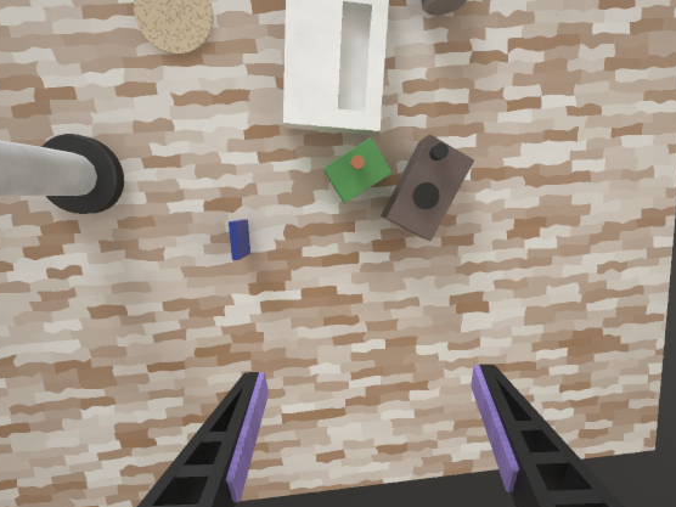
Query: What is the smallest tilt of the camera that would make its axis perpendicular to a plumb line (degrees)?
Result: 83
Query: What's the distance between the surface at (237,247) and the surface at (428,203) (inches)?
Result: 9
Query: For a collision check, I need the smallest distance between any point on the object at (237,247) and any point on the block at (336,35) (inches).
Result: 5
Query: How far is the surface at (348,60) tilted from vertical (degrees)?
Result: 90
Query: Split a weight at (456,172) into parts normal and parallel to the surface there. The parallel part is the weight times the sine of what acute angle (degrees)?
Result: 0
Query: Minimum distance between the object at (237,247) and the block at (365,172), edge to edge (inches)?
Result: 4
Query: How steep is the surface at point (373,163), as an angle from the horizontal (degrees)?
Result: 0
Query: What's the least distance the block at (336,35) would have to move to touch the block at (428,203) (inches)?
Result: 2
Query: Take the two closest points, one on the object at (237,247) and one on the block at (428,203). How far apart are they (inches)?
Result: 7
